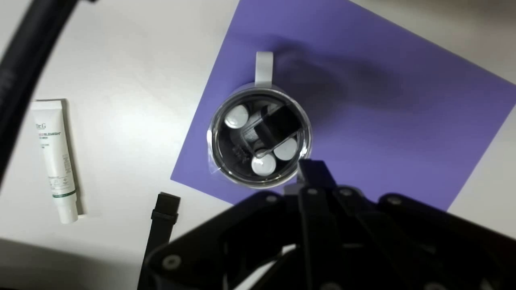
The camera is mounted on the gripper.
<question>Sweeping sideways from the photo's centre, which direction gets you to the edge without ever passing the white squeeze tube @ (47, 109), right or left?</question>
<answer>right</answer>
<question>Copying the photo's arrangement of the lid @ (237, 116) and the white squeeze tube onto a shelf, which side would the lid occupy, left or right?</question>
<answer>right</answer>
